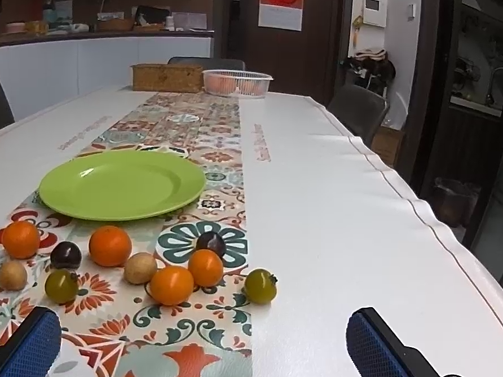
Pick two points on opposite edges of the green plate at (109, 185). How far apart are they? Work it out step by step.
Real span ≈ 21.7 cm
Opposite edges: (38, 192), (205, 178)
Span in pixels = √((205 - 38)² + (192 - 178)²) = 168 px
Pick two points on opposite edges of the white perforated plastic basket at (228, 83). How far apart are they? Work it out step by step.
Real span ≈ 23.6 cm
Opposite edges: (203, 81), (268, 86)
Span in pixels = √((268 - 203)² + (86 - 81)²) = 65 px
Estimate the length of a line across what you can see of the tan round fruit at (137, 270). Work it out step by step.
Real span ≈ 3.1 cm
Opposite edges: (127, 281), (153, 255)
Span in pixels = √((153 - 127)² + (281 - 255)²) = 37 px
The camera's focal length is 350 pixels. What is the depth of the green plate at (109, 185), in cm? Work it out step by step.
Distance = focal length · real span / span in pixels = 350 · 21.7 / 168 = 45.2 cm
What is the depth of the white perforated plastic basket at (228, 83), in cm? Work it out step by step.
Distance = focal length · real span / span in pixels = 350 · 23.6 / 65 = 127.1 cm
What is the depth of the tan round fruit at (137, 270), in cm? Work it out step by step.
Distance = focal length · real span / span in pixels = 350 · 3.1 / 37 = 29.3 cm
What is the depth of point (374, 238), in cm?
38.1
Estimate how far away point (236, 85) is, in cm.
119.2
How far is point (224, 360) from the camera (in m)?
0.226
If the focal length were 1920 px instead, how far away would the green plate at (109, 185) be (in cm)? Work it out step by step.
Distance = focal length · real span / span in pixels = 1920 · 21.7 / 168 = 248.0 cm
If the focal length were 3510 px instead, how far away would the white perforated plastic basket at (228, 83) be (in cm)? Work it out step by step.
Distance = focal length · real span / span in pixels = 3510 · 23.6 / 65 = 1274.4 cm
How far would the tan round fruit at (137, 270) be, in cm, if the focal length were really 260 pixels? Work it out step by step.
Distance = focal length · real span / span in pixels = 260 · 3.1 / 37 = 21.8 cm
